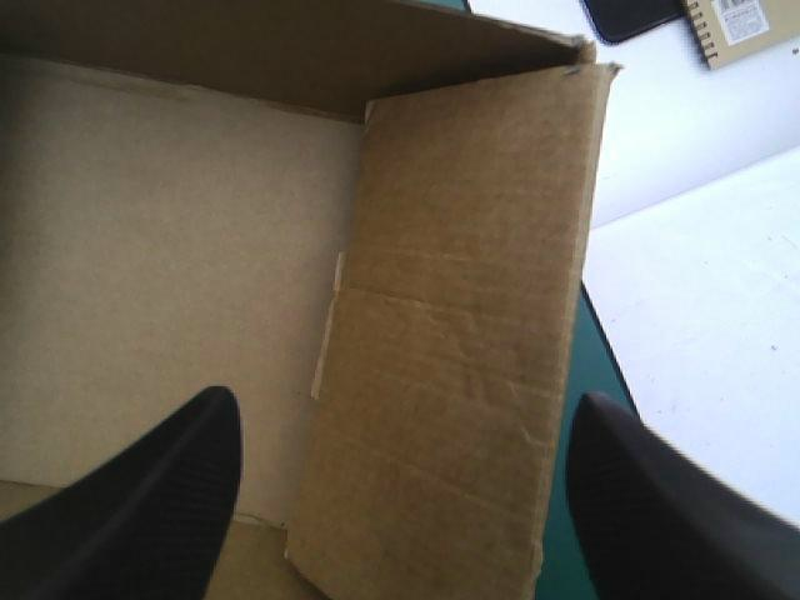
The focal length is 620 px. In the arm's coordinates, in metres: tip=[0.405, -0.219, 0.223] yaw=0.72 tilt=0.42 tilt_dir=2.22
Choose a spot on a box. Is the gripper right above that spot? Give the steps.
Box: at (195, 144)
Going straight down, the gripper lands at: (392, 380)
Error right in the picture ≈ -0.086 m
Error up in the picture ≈ 0.093 m
Picture right, in the arm's axes = (cos(yaw), sin(yaw)) = (cos(0.72), sin(0.72)) = (0.752, 0.659)
Picture up, in the arm's axes = (-sin(yaw), cos(yaw)) = (-0.659, 0.752)
Move = error right × picture right + error up × picture up = -0.086 × (0.752, 0.659) + 0.093 × (-0.659, 0.752) = (-0.126, 0.013) m
Goal = tip + move = (0.405, -0.219) + (-0.126, 0.013) = (0.279, -0.206) m
Distance to move = √((-0.126)² + 0.013²) = 0.127 m
Lined up (within 0.02 m)? 0.127 ≥ 0.02, so no
